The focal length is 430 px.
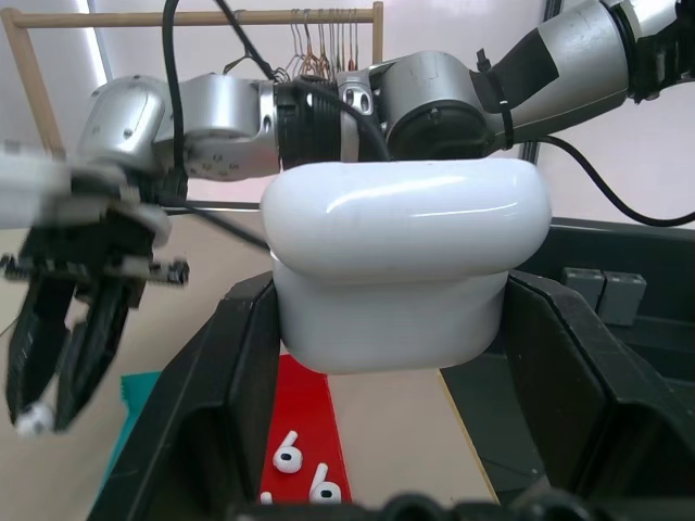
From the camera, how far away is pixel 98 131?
0.23 meters

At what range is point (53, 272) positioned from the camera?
0.700 ft

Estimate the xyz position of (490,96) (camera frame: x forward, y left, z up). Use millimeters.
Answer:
(273, -92, 108)

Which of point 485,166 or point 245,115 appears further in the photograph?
point 245,115

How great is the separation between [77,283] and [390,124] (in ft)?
0.66

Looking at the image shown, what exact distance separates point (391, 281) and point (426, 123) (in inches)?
7.67

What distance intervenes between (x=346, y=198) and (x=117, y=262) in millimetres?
196

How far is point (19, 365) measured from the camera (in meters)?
0.19

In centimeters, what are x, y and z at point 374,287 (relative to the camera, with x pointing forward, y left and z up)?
(8.7, -0.5, -0.5)

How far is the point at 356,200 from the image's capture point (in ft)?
0.24

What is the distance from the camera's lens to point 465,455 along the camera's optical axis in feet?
0.82

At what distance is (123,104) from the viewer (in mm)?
239

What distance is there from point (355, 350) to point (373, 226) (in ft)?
0.11

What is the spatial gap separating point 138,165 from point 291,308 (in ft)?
0.63

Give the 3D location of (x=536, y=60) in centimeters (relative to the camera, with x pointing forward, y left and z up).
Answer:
(26.0, -11.7, 12.6)

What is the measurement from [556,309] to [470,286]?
0.057ft

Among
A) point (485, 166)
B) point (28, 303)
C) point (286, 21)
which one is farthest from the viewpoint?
point (286, 21)

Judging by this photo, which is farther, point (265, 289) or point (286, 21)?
point (286, 21)

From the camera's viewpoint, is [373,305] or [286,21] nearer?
[373,305]

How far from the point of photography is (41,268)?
211 millimetres

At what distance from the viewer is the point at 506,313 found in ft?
0.30

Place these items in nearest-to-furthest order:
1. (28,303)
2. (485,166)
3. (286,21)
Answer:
(485,166), (28,303), (286,21)

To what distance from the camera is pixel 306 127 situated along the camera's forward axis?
0.866ft
